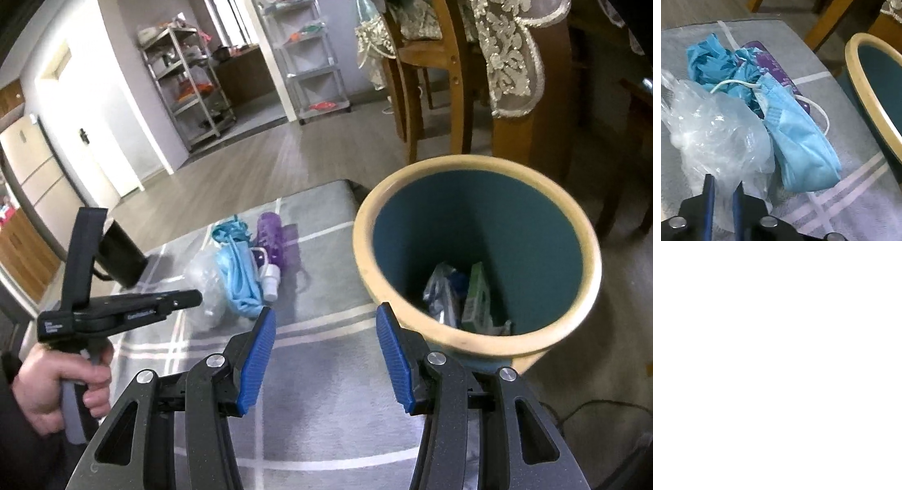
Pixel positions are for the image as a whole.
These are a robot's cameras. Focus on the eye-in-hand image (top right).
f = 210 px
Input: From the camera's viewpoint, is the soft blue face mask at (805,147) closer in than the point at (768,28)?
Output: yes
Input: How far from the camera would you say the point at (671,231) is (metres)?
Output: approximately 0.062m
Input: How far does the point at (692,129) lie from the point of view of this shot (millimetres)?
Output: approximately 123mm
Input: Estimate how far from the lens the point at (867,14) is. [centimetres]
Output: approximately 137.8cm
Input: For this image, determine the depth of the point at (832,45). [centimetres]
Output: approximately 83.3cm
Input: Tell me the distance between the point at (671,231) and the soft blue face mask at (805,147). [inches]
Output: approximately 3.8in
